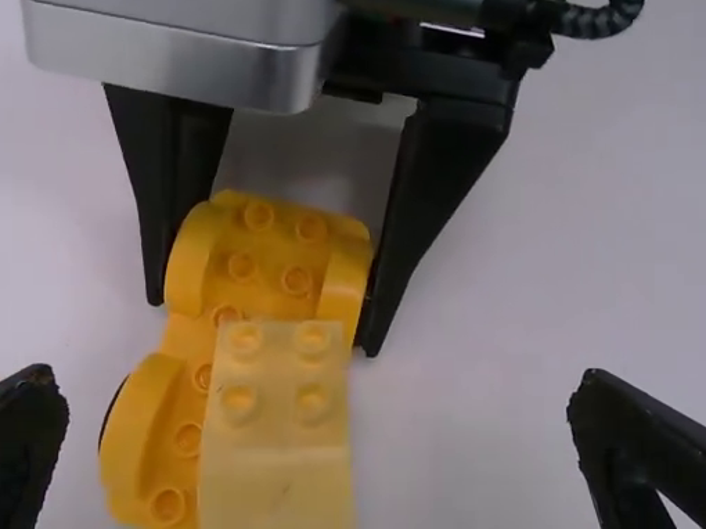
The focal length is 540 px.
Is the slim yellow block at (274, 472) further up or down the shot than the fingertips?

down

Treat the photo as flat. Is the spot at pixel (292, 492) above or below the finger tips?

below

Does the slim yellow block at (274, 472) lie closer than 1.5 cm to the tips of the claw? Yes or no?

no

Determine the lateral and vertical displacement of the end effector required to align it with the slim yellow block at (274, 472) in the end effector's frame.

left by 0.9 cm, down by 3.4 cm

